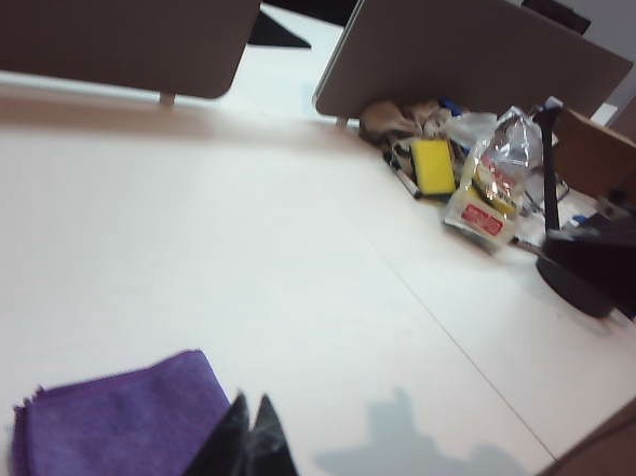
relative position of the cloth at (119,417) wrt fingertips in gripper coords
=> left by 13 centimetres, down by 23 centimetres, forward by 19 centimetres
